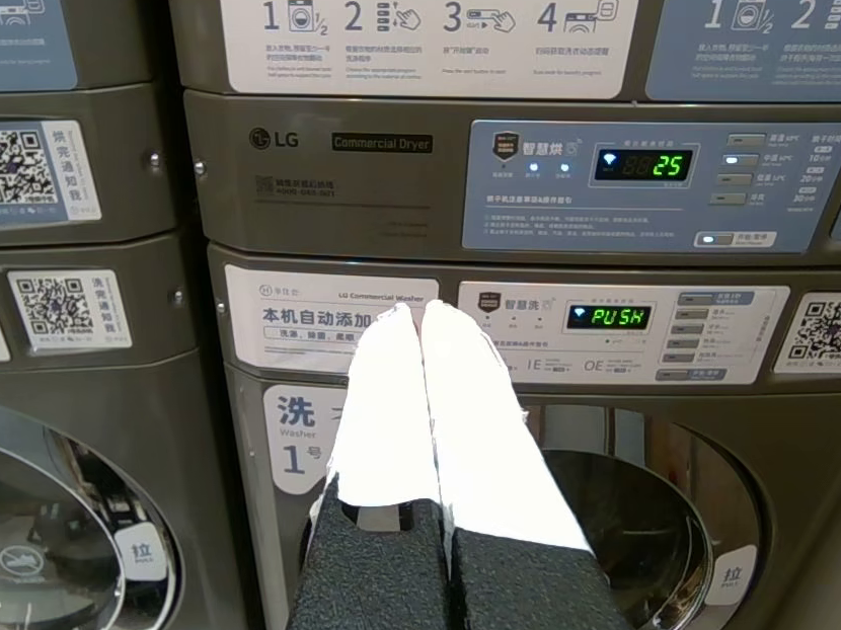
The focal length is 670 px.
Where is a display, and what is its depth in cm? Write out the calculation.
Pixel: (647, 165)
Endpoints: (597, 164), (689, 166)
Span in the image = √((689 - 597)² + (166 - 164)²) = 92 px
Actual span ≈ 7.0 cm
Distance from the camera = focal length × actual span / span in the image = 670 × 7.0 / 92 = 51.0 cm
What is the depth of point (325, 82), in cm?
48.6
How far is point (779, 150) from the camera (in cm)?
49.4
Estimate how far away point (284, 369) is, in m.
0.640
